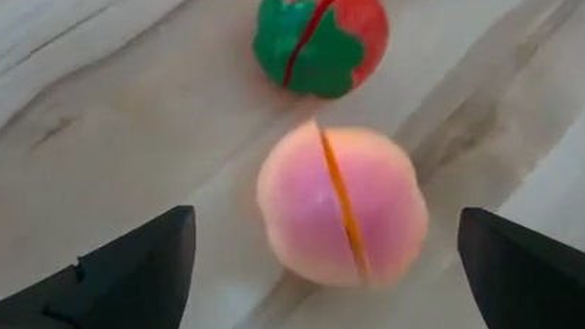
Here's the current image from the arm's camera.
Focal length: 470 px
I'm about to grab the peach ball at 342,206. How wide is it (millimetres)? The estimated width of the peach ball at 342,206 is 52 mm.
